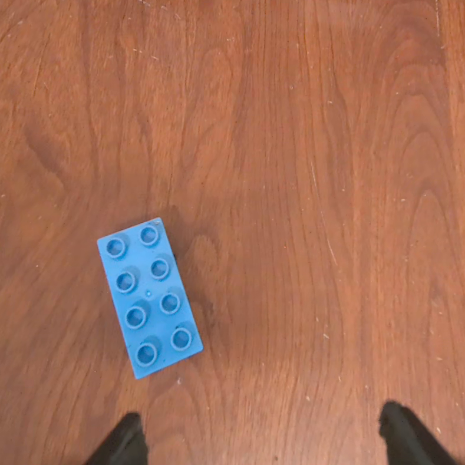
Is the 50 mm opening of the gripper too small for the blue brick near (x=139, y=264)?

No

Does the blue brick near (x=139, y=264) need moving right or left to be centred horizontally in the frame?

Right

